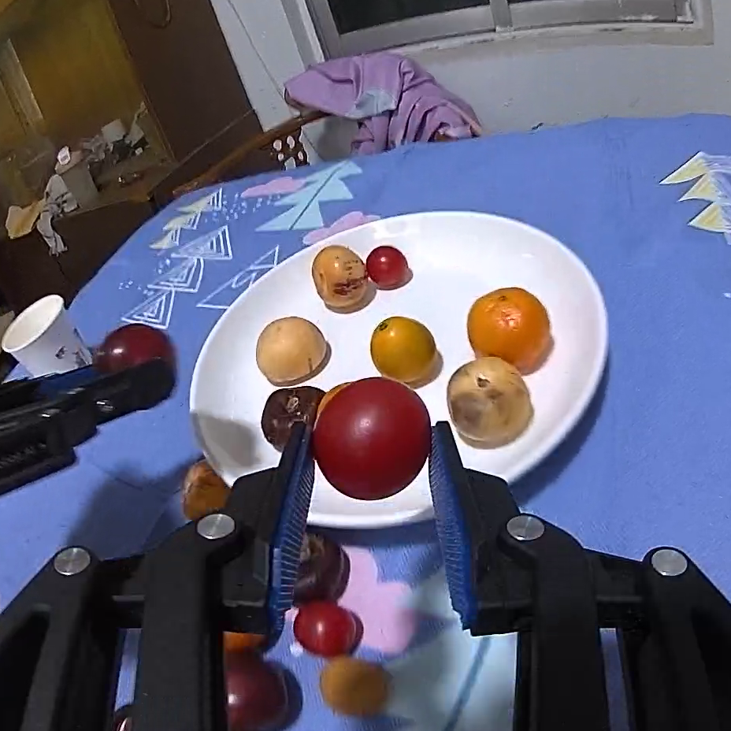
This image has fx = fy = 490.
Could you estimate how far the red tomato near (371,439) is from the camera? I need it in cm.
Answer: ~11.8 cm
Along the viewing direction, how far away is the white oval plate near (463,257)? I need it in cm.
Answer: ~35.6 cm
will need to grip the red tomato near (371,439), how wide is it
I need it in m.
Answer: ~0.030 m
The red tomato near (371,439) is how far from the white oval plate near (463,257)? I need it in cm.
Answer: ~25.7 cm
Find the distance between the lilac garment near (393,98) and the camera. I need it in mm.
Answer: ~999 mm
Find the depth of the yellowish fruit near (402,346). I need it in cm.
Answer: ~26.9 cm
